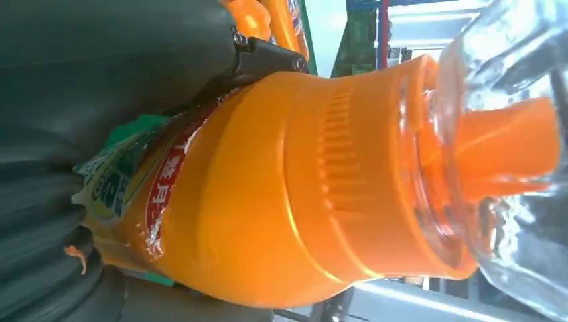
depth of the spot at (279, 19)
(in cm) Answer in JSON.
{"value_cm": 54.7}
